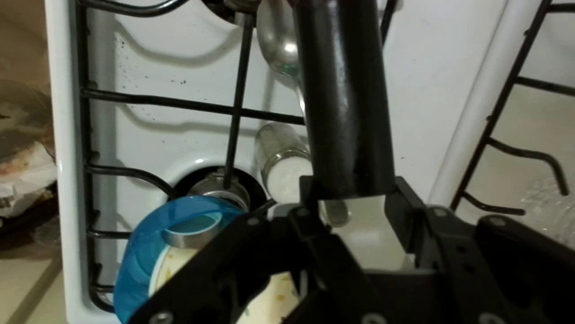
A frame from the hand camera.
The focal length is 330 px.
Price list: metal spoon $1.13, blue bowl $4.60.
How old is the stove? Can't tell from the photo.
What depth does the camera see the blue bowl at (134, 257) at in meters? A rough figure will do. In this image, the depth of the blue bowl at (134, 257) is roughly 0.23 m.
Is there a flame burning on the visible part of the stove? No, no flame is visible.
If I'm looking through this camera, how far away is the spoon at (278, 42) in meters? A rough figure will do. In this image, the depth of the spoon at (278, 42) is roughly 0.26 m.
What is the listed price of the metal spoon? $1.13
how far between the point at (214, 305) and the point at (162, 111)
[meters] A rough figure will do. The direct distance between the point at (214, 305) and the point at (162, 111) works out to 0.24 m.
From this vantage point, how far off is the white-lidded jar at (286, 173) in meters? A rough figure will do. The white-lidded jar at (286, 173) appears at a camera distance of 0.24 m.
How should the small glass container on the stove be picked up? Grip it gently around its sides and lift slowly so the glass doesn't knock against anything.
